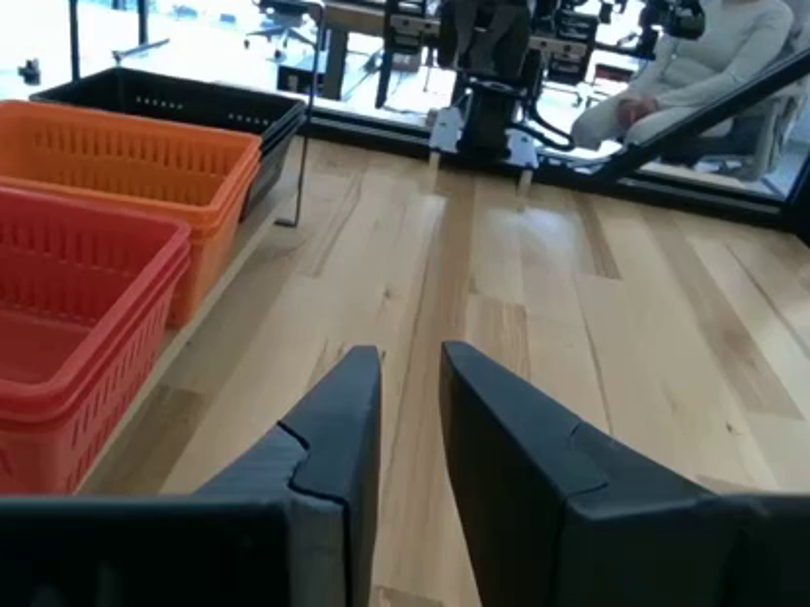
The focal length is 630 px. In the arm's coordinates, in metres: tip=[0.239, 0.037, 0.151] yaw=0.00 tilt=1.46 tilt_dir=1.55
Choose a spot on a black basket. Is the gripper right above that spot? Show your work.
Black basket: at (123, 90)
Where the gripper would land: below the image
Offset right in the image ≈ -0.174 m
Offset up in the image ≈ 0.396 m
Image right, in the arm's axes = (cos(yaw), sin(yaw)) = (cos(0.00), sin(0.00)) = (1.000, 0.000)
Image up, in the arm's axes = (-sin(yaw), cos(yaw)) = (0.000, 1.000)
Move = offset right × image right + offset up × image up = -0.174 × (1.000, 0.000) + 0.396 × (0.000, 1.000) = (-0.174, 0.396) m
Goal = tip + move = (0.239, 0.037) + (-0.174, 0.396) = (0.065, 0.433) m
Length of the move = √((-0.174)² + 0.396²) = 0.433 m
Lined up (within 0.02 m)? 0.433 ≥ 0.02, so no
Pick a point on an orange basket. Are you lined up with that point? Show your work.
Orange basket: at (172, 168)
Where the gripper would land: below the image
Offset right in the image ≈ -0.104 m
Offset up in the image ≈ 0.266 m
Image right, in the arm's axes = (cos(yaw), sin(yaw)) = (cos(0.00), sin(0.00)) = (1.000, 0.000)
Image up, in the arm's axes = (-sin(yaw), cos(yaw)) = (0.000, 1.000)
Move = offset right × image right + offset up × image up = -0.104 × (1.000, 0.000) + 0.266 × (0.000, 1.000) = (-0.104, 0.266) m
Goal = tip + move = (0.239, 0.037) + (-0.104, 0.266) = (0.135, 0.303) m
Length of the move = √((-0.104)² + 0.266²) = 0.286 m
Lined up (within 0.02 m)? 0.286 ≥ 0.02, so no
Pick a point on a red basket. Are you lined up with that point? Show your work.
Red basket: at (6, 283)
Where the gripper would land: below the image
Offset right in the image ≈ -0.154 m
Offset up in the image ≈ 0.164 m
Image right, in the arm's axes = (cos(yaw), sin(yaw)) = (cos(0.00), sin(0.00)) = (1.000, 0.000)
Image up, in the arm's axes = (-sin(yaw), cos(yaw)) = (0.000, 1.000)
Move = offset right × image right + offset up × image up = -0.154 × (1.000, 0.000) + 0.164 × (0.000, 1.000) = (-0.154, 0.164) m
Goal = tip + move = (0.239, 0.037) + (-0.154, 0.164) = (0.085, 0.201) m
Length of the move = √((-0.154)² + 0.164²) = 0.225 m
Lined up (within 0.02 m)? 0.225 ≥ 0.02, so no
